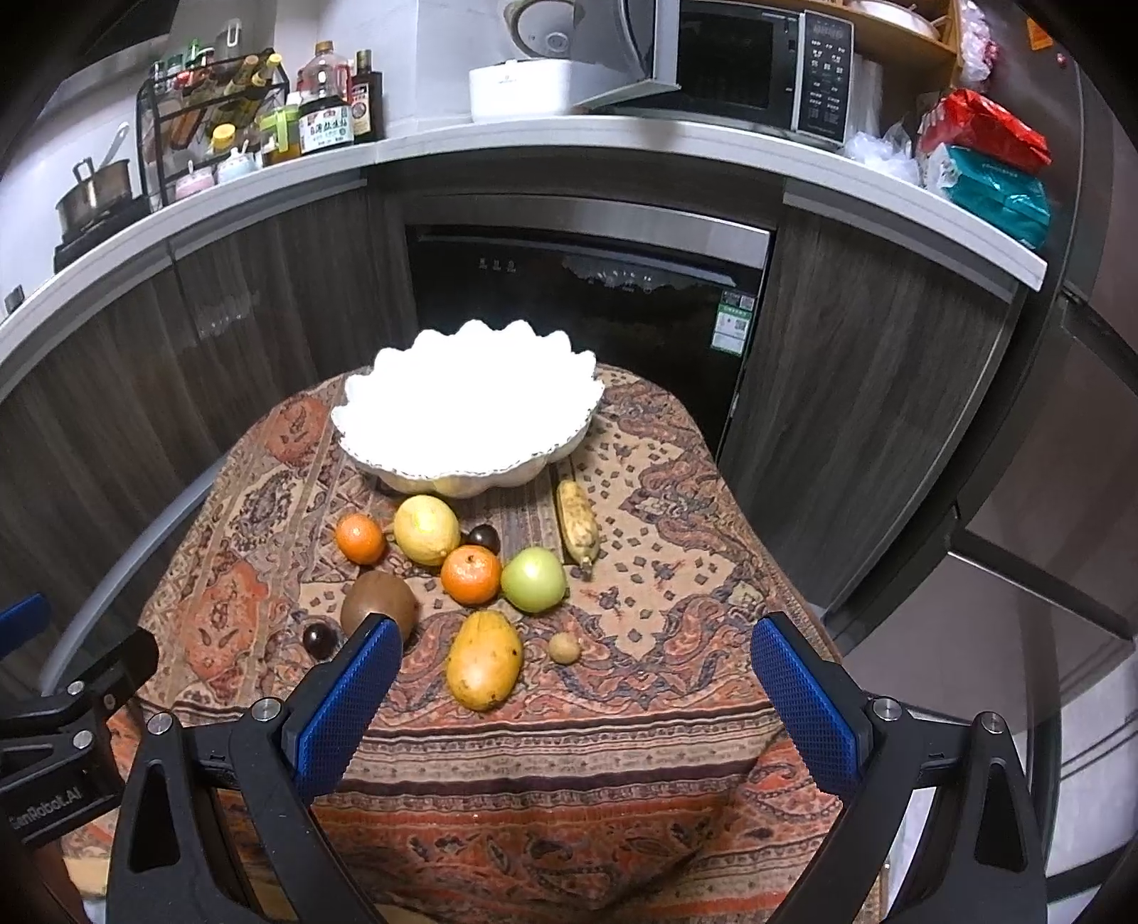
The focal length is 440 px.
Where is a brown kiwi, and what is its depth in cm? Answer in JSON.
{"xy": [376, 601], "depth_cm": 28.3}
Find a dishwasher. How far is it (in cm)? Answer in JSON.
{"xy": [584, 299], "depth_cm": 59.6}
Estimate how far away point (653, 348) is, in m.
0.598
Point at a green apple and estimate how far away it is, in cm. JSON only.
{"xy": [534, 578], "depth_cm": 31.1}
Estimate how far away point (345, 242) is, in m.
0.582
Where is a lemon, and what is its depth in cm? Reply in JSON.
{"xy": [426, 528], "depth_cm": 33.0}
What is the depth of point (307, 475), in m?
0.431
